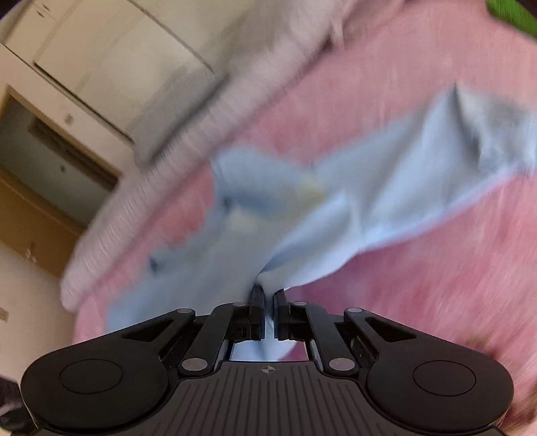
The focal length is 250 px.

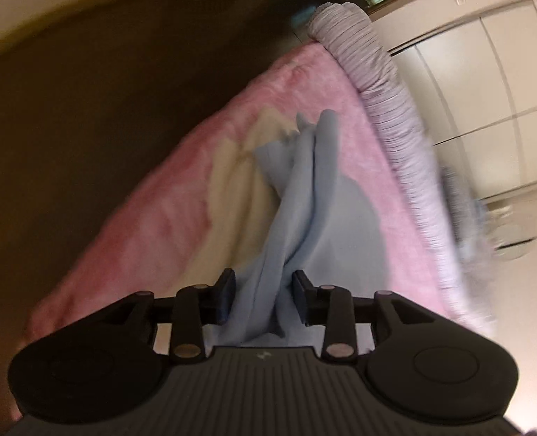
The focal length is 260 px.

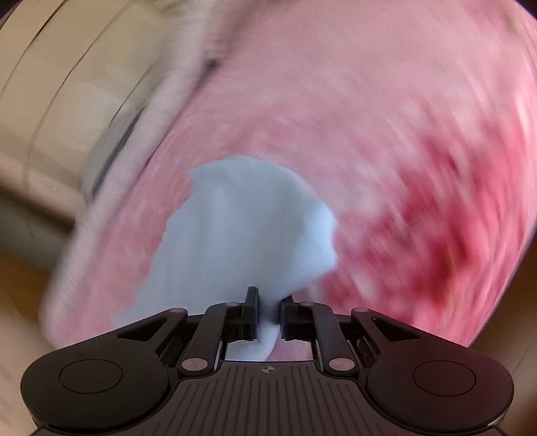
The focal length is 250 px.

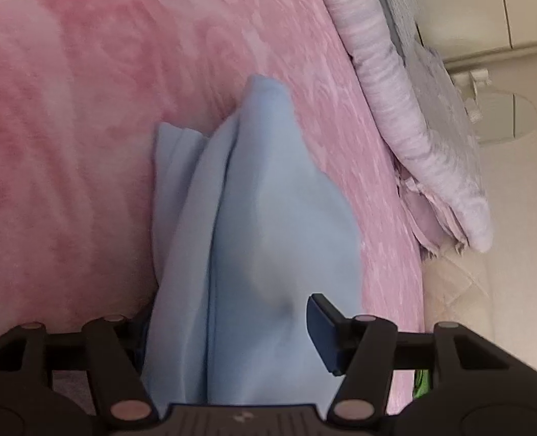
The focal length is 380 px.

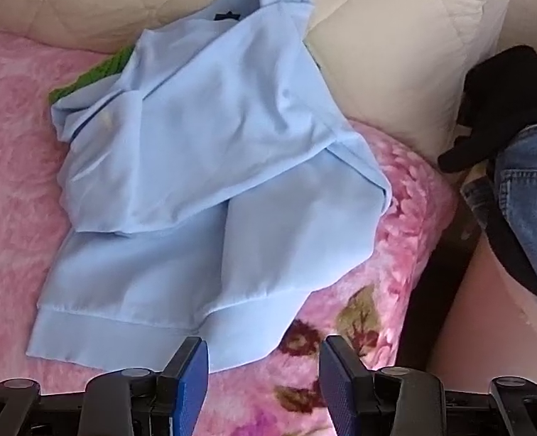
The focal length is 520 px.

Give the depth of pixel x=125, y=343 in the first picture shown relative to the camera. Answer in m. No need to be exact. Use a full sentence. The distance between the lens and pixel x=125, y=343 in the first picture shown is 0.06 meters.
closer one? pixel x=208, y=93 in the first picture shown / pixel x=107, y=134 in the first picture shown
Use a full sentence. Of pixel x=208, y=93 in the first picture shown and pixel x=107, y=134 in the first picture shown, the camera is closer to pixel x=208, y=93 in the first picture shown.
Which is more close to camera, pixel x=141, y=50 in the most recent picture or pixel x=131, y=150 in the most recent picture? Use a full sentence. From the camera's viewpoint, the closer of pixel x=141, y=50 in the most recent picture and pixel x=131, y=150 in the most recent picture is pixel x=131, y=150 in the most recent picture.
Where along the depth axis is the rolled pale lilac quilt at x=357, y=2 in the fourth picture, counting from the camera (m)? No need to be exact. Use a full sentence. The rolled pale lilac quilt at x=357, y=2 in the fourth picture sits 0.65 meters from the camera.
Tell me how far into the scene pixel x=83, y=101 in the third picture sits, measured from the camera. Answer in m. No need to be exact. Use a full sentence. The estimated depth of pixel x=83, y=101 in the third picture from the camera is 1.47 meters.
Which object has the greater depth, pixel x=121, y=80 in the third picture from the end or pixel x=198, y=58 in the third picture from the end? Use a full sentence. Comparing pixel x=198, y=58 in the third picture from the end and pixel x=121, y=80 in the third picture from the end, the more distant object is pixel x=121, y=80 in the third picture from the end.
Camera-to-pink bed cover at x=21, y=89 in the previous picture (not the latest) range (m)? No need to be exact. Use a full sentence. The pink bed cover at x=21, y=89 in the previous picture (not the latest) lies at roughly 0.10 meters from the camera.
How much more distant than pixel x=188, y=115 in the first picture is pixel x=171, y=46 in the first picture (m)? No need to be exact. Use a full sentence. Seen from the camera, pixel x=171, y=46 in the first picture lies further off than pixel x=188, y=115 in the first picture by about 0.76 meters.
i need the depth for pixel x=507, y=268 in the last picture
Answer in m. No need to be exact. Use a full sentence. Judging by eye, pixel x=507, y=268 in the last picture is 0.51 meters from the camera.
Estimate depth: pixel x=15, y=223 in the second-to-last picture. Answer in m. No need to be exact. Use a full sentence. From the lens, pixel x=15, y=223 in the second-to-last picture is about 0.10 meters away.
